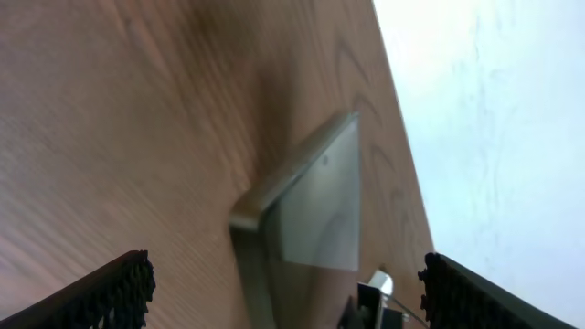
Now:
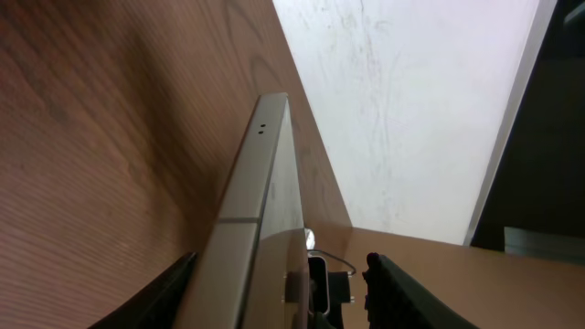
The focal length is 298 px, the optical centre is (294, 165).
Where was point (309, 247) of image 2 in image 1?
[385, 294]
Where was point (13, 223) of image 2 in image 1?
[148, 195]
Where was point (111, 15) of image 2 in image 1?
[244, 53]
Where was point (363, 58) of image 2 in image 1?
[473, 105]
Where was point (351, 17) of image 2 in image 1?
[463, 64]
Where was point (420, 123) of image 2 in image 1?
[541, 185]
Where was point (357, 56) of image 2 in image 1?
[467, 103]
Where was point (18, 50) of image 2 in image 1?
[180, 75]
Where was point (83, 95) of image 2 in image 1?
[212, 111]
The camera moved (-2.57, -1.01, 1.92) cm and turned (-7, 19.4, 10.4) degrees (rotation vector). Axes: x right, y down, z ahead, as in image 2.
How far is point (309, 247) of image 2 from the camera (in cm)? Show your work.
Same point in image 1: (385, 294)
Lens distortion: small
Corrected for the turn = (385, 294) rotated by (7, -19.4, -10.4) degrees = (297, 239)
Disparity in x = 297 - 309 = -12 px
Pixels from centre = 297 - 294 = 3 px
Depth = (focal length * move right - pixels from centre * move ahead) / disparity = (298 * (-2.57) - 3 * 1.92) / (-12) = (-765.86 - 5.76) / (-12) = -771.62 / (-12) = 64.3 cm
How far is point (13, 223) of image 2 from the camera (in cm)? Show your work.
Same point in image 1: (148, 195)
Lens distortion: small
Corrected for the turn = (148, 195) rotated by (7, -19.4, -10.4) degrees = (2, 205)
Disparity in y = 205 - 223 = -18 px
Pixels from centre = 205 - 165 = 40 px
Depth = (focal length * move down - pixels from centre * move ahead) / disparity = (298 * (-1.01) - 40 * 1.92) / (-18) = (-300.98 - 76.8) / (-18) = -377.78 / (-18) = 21.0 cm
